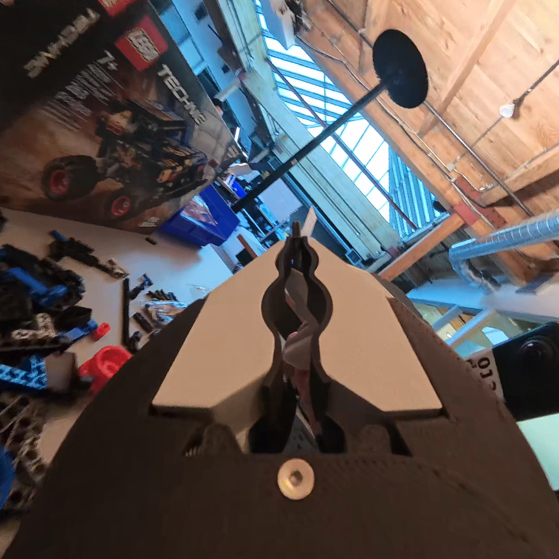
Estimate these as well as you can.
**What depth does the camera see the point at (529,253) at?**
~145.7 in

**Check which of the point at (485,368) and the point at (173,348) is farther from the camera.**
The point at (485,368)

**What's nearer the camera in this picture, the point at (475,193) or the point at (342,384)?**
The point at (342,384)

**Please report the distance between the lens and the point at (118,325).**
~10.7 in

